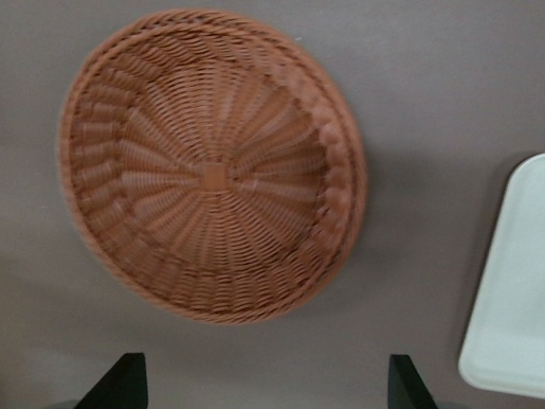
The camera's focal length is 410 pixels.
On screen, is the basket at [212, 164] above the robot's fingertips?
Yes.
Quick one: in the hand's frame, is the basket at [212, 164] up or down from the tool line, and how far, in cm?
Up by 7.2 cm.
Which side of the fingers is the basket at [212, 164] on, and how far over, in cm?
Left by 7.5 cm.
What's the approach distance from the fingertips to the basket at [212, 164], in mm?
263 mm.
